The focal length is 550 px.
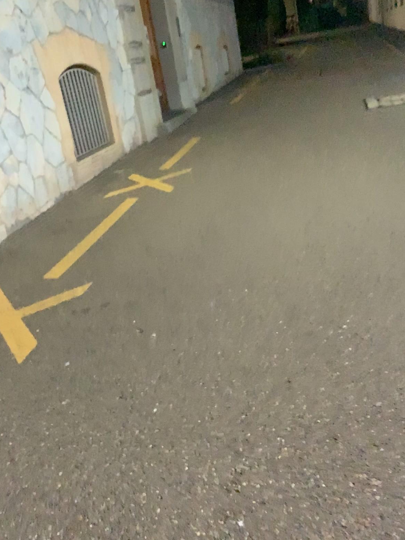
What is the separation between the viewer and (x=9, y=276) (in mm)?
4265

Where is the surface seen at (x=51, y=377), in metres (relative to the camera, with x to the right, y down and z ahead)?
(-0.77, 0.55, 2.83)

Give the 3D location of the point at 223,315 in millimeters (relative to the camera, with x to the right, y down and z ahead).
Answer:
(120, 252, 3129)

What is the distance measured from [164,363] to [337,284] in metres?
1.15

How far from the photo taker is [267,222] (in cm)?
442

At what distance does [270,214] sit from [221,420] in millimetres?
2554

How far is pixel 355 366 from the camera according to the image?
2517mm

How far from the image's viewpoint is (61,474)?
2153 mm

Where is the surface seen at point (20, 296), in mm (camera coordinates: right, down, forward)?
(-1272, 188, 3823)

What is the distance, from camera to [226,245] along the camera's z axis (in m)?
4.10

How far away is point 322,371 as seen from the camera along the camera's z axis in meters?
2.52

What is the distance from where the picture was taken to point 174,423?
2.34 m

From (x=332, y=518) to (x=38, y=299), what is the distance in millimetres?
2511

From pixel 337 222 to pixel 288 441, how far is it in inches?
92.1

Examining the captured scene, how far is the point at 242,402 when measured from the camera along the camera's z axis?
2.40 m

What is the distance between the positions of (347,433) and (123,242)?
2751 millimetres

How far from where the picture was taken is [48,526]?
194 centimetres

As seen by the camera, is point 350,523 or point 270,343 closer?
point 350,523

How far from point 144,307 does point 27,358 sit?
0.74m
